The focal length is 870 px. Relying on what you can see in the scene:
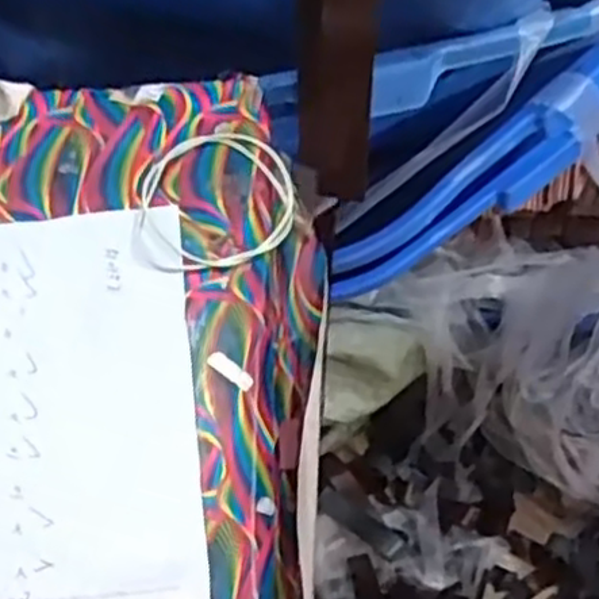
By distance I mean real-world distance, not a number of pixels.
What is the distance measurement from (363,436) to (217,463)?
2.399ft

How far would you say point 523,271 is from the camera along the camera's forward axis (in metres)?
0.97

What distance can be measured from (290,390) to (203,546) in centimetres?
12.7

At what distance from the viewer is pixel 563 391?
940 mm

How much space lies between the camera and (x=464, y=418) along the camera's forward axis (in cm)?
102.3

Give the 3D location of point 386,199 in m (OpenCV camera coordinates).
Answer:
(0.058, -0.065, 0.607)

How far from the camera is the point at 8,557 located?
332mm

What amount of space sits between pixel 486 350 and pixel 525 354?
43 mm

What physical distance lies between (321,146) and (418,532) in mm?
592

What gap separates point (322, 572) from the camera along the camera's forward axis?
0.98 meters

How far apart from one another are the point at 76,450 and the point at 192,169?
14.8cm

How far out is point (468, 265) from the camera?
96.3cm

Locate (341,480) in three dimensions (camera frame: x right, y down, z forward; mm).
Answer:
(50, 219, 1032)

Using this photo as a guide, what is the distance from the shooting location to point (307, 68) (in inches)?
20.21

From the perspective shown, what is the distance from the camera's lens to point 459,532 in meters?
1.00

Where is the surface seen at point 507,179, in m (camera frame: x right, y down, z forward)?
(0.156, -0.087, 0.680)

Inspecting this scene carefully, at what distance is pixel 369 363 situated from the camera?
86.2 cm
